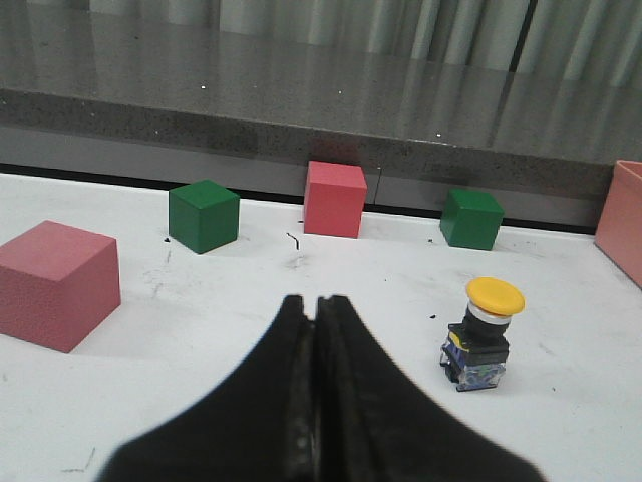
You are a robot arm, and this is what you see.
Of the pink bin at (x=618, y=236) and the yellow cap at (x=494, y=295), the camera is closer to the yellow cap.
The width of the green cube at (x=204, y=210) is 65 mm.
